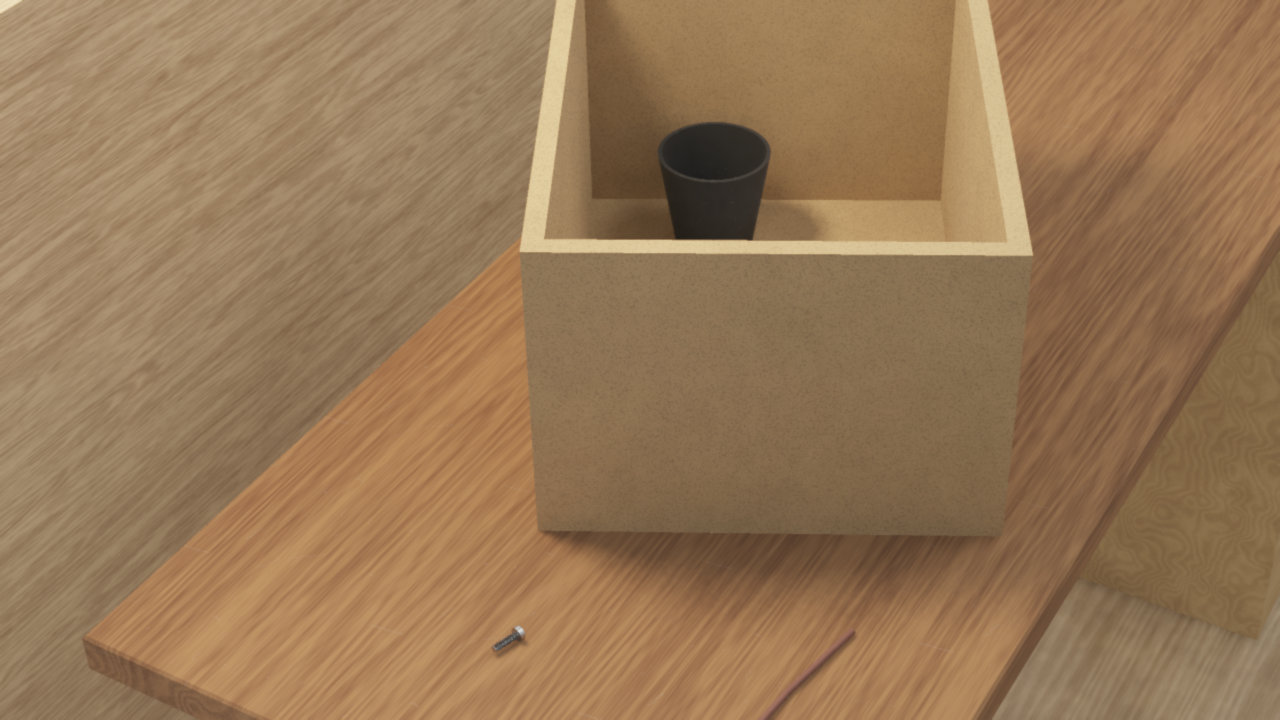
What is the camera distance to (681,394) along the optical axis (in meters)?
1.348

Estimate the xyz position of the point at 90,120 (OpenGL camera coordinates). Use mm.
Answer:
(-384, 167, -1528)

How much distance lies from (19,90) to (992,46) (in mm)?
651

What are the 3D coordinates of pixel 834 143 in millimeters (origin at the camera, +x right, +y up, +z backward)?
(150, 167, -1685)

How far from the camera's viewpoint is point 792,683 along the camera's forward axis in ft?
4.275

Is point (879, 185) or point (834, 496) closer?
point (834, 496)

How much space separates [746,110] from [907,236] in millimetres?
156

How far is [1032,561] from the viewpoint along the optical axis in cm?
138.9

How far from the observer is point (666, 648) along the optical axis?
1.334 metres

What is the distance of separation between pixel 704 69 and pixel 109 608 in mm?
627

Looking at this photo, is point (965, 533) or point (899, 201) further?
point (899, 201)

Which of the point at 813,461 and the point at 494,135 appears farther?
the point at 494,135

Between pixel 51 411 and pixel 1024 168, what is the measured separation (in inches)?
30.60

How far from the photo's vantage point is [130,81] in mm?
1552

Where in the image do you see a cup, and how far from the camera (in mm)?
(714, 161), 1675 mm

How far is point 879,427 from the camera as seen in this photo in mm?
1358

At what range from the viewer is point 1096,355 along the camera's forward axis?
61.31 inches

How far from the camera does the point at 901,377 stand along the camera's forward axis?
1.333 m
